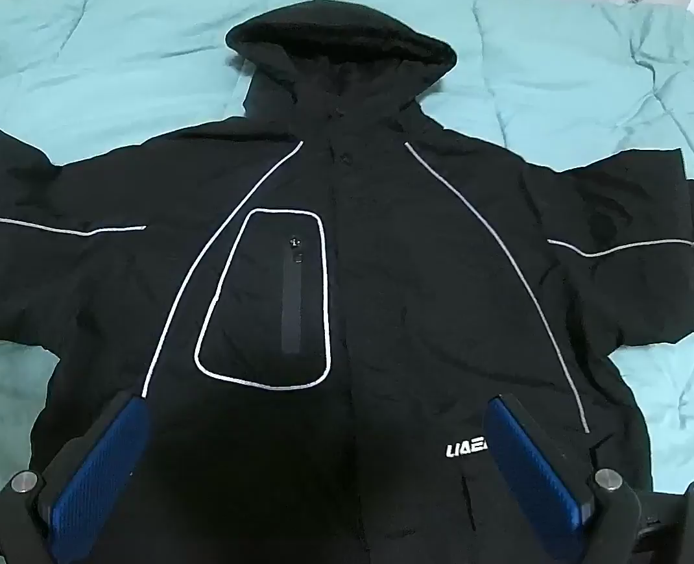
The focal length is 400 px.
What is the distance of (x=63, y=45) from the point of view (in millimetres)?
453

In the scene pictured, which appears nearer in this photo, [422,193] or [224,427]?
[224,427]

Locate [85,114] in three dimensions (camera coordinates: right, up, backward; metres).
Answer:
(-0.337, 0.220, -0.404)

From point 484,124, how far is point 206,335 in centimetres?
44.9

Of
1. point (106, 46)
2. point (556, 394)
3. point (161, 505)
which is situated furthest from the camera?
point (106, 46)

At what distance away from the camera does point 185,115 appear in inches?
16.79

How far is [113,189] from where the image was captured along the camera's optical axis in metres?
0.34

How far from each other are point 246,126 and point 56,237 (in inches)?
9.10

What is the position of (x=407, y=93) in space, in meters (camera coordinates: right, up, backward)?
(0.079, 0.237, -0.459)

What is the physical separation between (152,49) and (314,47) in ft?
0.81

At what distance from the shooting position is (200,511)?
0.771 feet

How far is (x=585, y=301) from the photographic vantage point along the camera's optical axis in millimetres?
347

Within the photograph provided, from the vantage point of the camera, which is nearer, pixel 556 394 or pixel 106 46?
pixel 556 394

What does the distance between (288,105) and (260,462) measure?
36.7cm

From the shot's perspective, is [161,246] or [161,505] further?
[161,246]

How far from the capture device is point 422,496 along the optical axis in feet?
0.87

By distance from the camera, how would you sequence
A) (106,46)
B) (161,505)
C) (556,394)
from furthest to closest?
(106,46) → (556,394) → (161,505)

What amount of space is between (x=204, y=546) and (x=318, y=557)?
80 mm

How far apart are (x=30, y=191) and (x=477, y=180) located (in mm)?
464

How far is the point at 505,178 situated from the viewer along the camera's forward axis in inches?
16.90

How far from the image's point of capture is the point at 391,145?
0.43 m

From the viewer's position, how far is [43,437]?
0.715 feet

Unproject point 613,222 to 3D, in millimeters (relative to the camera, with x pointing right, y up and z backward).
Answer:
(298, 65, -370)
